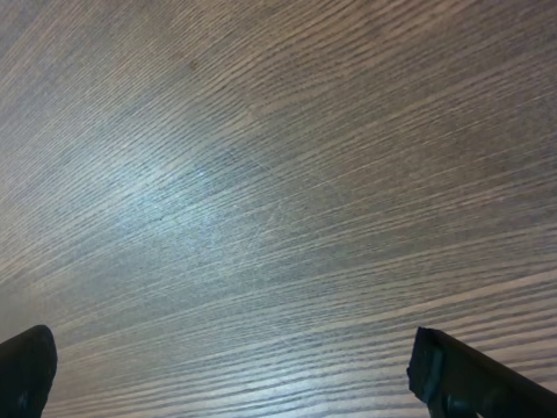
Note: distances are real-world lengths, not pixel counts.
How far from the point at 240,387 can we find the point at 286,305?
0.07 meters

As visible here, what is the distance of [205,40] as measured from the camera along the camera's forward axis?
211 mm

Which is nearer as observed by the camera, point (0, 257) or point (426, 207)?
point (426, 207)

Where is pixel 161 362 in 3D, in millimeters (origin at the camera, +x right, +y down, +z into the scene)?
(-88, 116, 274)

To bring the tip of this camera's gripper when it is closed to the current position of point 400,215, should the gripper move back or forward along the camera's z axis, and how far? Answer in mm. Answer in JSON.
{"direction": "forward", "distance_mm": 101}

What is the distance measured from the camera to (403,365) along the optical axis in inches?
8.28

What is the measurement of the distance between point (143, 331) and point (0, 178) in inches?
7.26

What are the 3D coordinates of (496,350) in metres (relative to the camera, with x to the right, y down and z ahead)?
(0.104, 0.068, 0.193)

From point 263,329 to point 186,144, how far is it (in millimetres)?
125

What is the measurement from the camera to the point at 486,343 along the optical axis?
0.635 feet

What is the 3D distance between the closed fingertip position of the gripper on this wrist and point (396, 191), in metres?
0.13

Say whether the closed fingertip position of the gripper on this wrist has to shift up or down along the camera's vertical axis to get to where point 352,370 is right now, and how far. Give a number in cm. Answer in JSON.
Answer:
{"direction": "down", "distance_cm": 5.9}

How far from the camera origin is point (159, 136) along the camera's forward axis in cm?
23.5

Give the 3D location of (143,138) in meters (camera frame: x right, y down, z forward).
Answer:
(-0.089, -0.046, 0.239)

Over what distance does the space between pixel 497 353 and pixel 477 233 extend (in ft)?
0.20

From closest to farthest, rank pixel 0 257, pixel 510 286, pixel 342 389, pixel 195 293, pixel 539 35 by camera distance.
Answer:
pixel 539 35 → pixel 510 286 → pixel 342 389 → pixel 195 293 → pixel 0 257

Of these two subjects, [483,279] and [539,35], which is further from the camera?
[483,279]

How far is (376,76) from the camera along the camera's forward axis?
7.31 inches

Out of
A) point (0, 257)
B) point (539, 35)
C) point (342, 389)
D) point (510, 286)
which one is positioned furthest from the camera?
point (0, 257)

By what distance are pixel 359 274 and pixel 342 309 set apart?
23 mm

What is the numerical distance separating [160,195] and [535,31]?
0.685ft

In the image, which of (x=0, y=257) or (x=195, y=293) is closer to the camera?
(x=195, y=293)

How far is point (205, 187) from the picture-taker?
23.1 centimetres

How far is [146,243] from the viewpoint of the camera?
25.6cm

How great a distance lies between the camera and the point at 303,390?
0.24m

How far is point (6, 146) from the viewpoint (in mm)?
289

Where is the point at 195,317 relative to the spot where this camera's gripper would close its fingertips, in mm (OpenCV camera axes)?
(-47, 40, 160)
